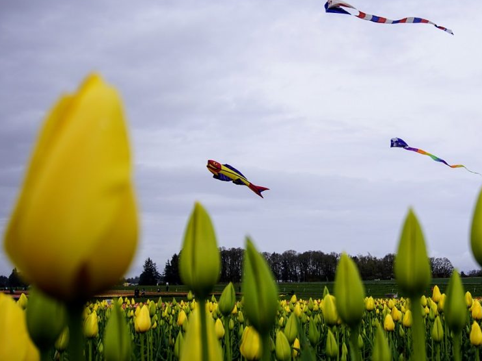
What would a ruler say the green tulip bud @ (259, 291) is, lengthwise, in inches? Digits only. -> 1.9
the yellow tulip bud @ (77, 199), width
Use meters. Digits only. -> 0.039
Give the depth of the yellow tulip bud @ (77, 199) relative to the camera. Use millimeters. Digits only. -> 263
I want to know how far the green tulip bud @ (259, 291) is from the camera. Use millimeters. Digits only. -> 357
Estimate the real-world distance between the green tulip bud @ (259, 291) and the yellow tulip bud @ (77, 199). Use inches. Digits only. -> 4.7
